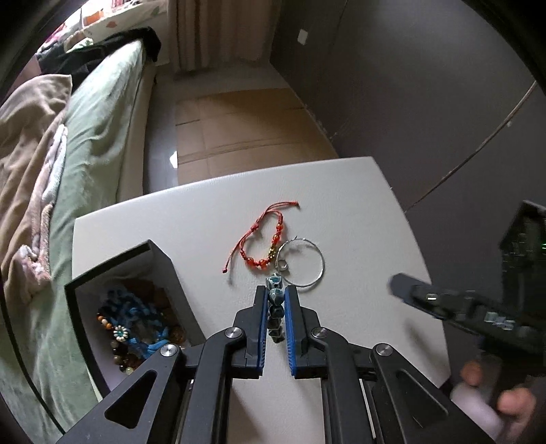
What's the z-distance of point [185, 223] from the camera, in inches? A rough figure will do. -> about 8 inches
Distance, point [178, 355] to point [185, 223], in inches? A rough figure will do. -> about 7 inches
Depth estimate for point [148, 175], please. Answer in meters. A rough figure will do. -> about 0.72 meters
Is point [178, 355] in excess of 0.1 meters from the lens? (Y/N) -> N
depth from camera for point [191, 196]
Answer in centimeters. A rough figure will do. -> about 22 centimeters
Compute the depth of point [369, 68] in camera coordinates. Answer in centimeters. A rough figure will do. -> about 51 centimeters
